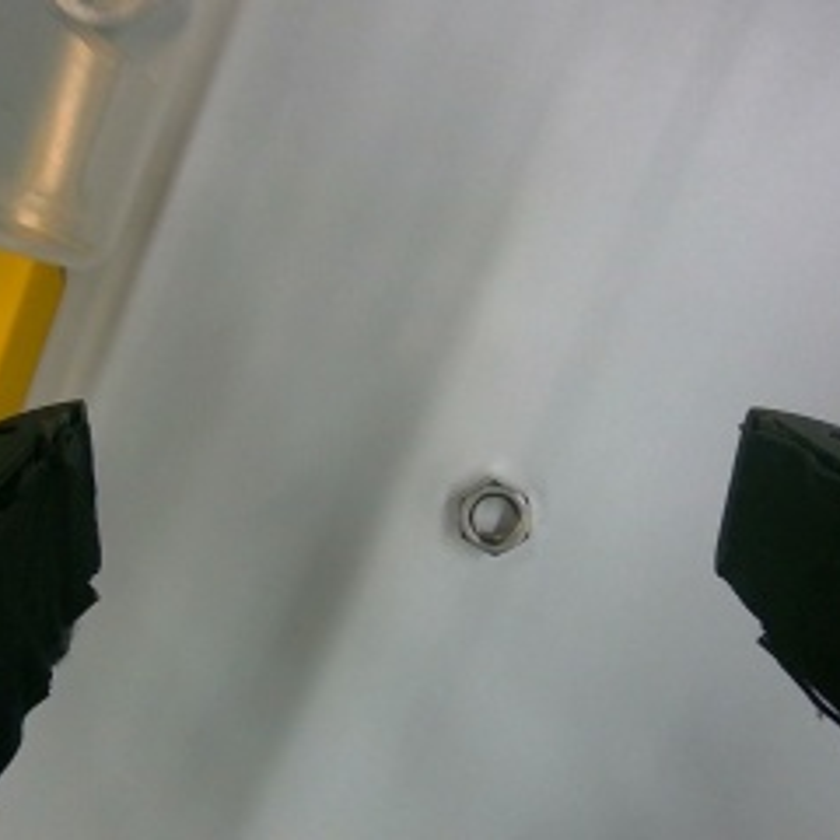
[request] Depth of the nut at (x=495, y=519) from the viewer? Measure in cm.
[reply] 23.9 cm
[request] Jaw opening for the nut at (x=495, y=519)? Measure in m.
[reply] 0.022 m
